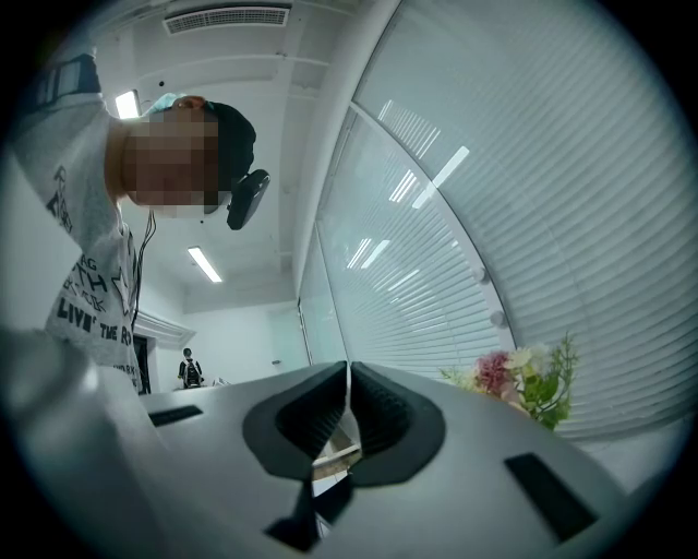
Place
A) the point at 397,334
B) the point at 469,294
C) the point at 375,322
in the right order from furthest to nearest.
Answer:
the point at 375,322 → the point at 397,334 → the point at 469,294

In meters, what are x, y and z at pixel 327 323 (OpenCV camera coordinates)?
(-0.224, 0.457, 1.604)

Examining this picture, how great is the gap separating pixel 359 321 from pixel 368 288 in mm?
248

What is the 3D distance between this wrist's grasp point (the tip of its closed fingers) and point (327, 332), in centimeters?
165.6

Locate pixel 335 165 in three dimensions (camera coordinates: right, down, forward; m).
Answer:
(-0.116, -0.888, 1.145)

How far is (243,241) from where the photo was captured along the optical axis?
10.098 ft

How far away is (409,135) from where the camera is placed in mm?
464

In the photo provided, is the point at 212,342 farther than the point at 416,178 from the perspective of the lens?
Yes

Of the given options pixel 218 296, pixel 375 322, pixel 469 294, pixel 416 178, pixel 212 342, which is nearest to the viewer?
pixel 469 294

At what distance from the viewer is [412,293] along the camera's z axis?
0.56 m

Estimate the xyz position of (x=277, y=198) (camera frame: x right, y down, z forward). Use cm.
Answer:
(-120.4, -132.8, 244.6)

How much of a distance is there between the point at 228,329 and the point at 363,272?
169.62 inches

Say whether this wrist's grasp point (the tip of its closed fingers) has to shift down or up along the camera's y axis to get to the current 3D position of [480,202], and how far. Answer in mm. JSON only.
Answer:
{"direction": "up", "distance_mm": 235}

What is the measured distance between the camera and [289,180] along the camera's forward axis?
89.68 inches

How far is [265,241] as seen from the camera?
130.03 inches

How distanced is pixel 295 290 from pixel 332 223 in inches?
141.59

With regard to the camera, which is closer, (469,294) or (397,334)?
(469,294)

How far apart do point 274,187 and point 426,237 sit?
260.7 centimetres

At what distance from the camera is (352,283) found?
1.02 metres

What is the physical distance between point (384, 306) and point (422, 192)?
1.593ft

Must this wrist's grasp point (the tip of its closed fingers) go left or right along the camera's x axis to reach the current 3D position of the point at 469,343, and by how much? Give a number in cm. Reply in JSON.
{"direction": "right", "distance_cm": 32.9}

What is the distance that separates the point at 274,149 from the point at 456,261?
2453mm

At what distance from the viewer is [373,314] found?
82.3 cm

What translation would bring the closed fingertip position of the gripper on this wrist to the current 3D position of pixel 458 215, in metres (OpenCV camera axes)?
(0.292, -0.217, 0.265)

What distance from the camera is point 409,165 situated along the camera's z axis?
48.7cm

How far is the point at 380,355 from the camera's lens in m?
0.80

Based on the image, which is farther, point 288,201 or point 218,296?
point 218,296
